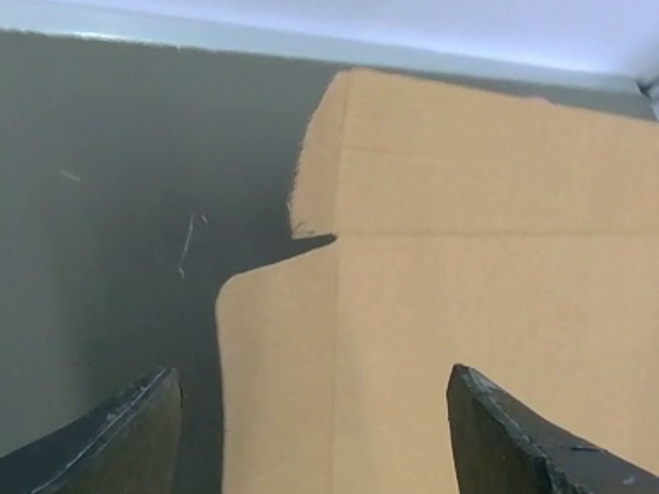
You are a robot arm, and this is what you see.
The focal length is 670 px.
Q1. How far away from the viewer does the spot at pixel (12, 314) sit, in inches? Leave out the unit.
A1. 12.2

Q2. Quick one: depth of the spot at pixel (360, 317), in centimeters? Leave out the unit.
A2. 24.3

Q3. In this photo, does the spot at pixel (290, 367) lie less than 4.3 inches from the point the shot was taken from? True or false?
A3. false

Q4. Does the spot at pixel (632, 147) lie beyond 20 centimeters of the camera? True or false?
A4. true

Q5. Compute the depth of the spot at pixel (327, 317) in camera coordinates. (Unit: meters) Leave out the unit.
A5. 0.234

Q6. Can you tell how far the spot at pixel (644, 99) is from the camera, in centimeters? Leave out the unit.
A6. 79.6

